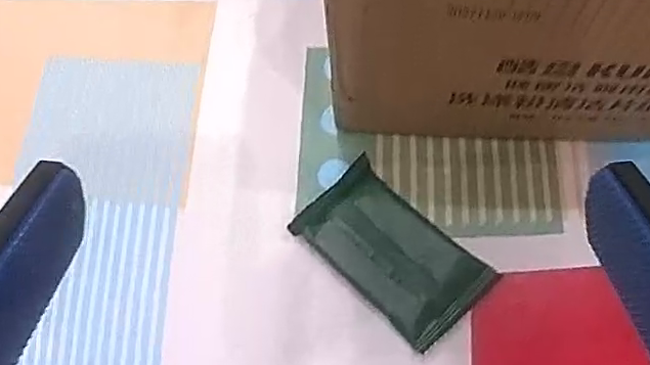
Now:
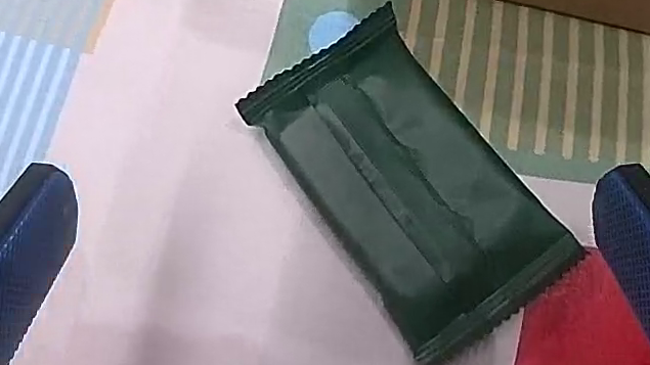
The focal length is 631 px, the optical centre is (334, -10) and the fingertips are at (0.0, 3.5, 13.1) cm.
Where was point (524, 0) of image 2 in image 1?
[445, 134]
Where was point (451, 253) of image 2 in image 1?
[424, 288]
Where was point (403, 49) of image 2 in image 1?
[377, 179]
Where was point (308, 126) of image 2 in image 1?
[329, 231]
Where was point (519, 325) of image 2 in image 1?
[468, 322]
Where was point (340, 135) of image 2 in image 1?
[348, 233]
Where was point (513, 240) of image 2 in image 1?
[457, 275]
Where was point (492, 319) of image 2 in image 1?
[452, 320]
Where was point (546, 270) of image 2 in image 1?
[479, 289]
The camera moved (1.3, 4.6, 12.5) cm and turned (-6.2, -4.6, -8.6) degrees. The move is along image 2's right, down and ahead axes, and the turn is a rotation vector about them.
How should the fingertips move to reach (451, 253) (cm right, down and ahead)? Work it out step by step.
Match in image 1: (424, 288)
Lens distortion: too large to triangulate
Depth ≈ 15.2 cm
Right of the camera ≈ 3.0 cm
Down from the camera ≈ 6.8 cm
Offset = (right, down, depth) − fingertips = (3.0, 6.8, 15.2) − (0.0, 3.5, 13.1) = (3.0, 3.3, 2.1) cm
Between the fingers? no
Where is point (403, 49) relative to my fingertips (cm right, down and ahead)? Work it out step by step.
Match in image 1: (377, 179)
Lens distortion: too large to triangulate
Depth ≈ 17.9 cm
Right of the camera = (x − centre x) × depth / focal length = (403 − 334) × 17.9 / 631 = 2.0 cm
Down from the camera = (y − centre y) × depth / focal length = (49 − (-10)) × 17.9 / 631 = 1.7 cm
Offset = (right, down, depth) − fingertips = (2.0, 1.7, 17.9) − (0.0, 3.5, 13.1) = (2.0, -1.8, 4.8) cm
Between the fingers? no
